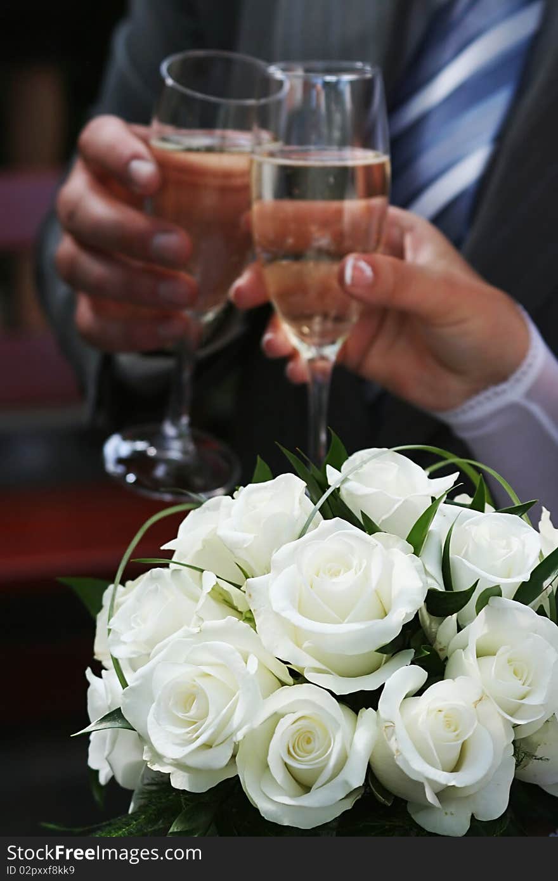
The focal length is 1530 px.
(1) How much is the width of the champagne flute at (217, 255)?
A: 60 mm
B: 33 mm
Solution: A: 60 mm
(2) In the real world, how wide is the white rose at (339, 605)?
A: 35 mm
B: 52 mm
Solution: B: 52 mm
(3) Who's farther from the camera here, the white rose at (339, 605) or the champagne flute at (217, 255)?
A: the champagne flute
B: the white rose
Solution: A: the champagne flute
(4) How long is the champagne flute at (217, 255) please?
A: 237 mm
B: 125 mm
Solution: A: 237 mm
